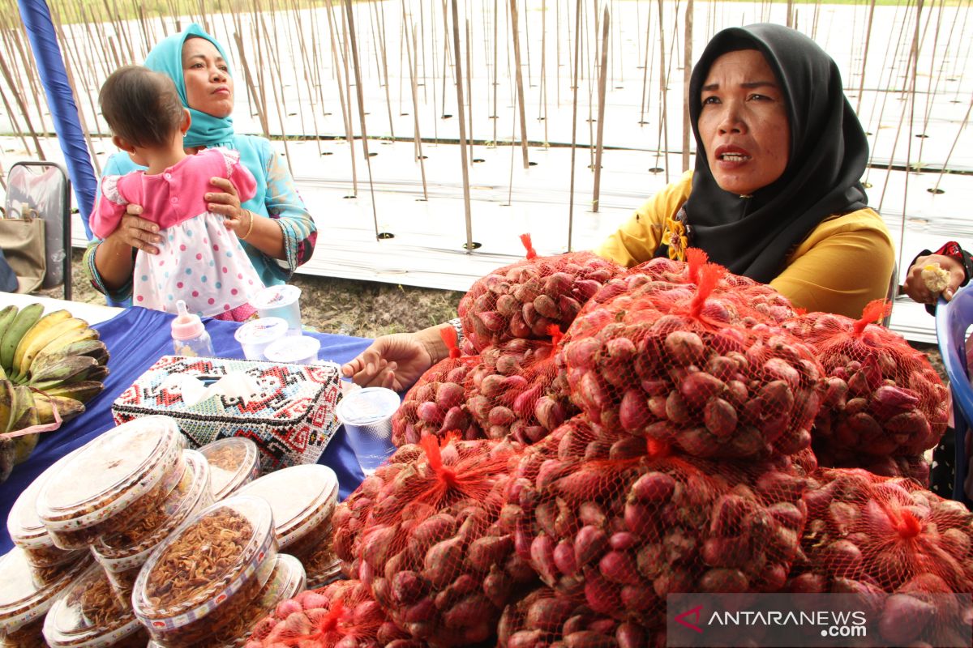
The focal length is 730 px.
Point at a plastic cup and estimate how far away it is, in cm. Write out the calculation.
Position in the image: (369, 424)
Endpoints: (366, 386), (371, 472)
Apparent span = √((371 - 366)² + (472 - 386)²) = 86 px
Real span ≈ 8.5 cm
Distance from the camera = focal length · real span / apparent span = 730 · 8.5 / 86 = 72.2 cm
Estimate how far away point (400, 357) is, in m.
0.849
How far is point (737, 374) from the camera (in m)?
0.346
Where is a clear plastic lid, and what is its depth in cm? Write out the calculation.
Position in the image: (110, 473)
Endpoints: (40, 521), (178, 427)
Apparent span = √((178 - 40)² + (521 - 427)²) = 167 px
Real span ≈ 12.6 cm
Distance from the camera = focal length · real span / apparent span = 730 · 12.6 / 167 = 55.1 cm
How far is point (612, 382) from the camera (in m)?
0.355
